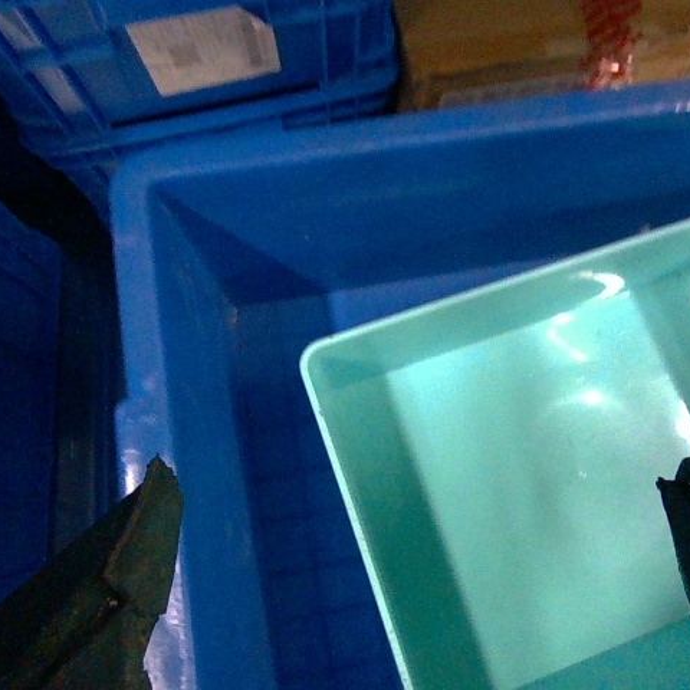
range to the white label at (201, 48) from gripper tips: 41.2 centimetres.
